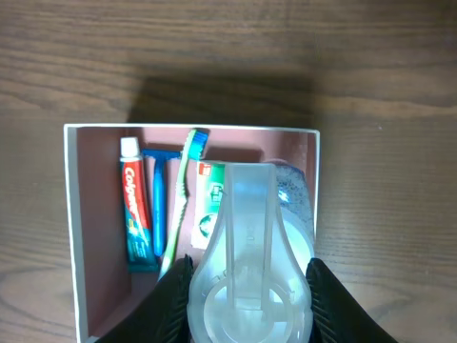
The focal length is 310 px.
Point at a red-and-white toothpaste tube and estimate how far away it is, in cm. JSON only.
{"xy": [142, 258], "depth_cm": 33.0}
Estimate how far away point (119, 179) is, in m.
0.312
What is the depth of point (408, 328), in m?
0.318
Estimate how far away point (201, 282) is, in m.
0.079
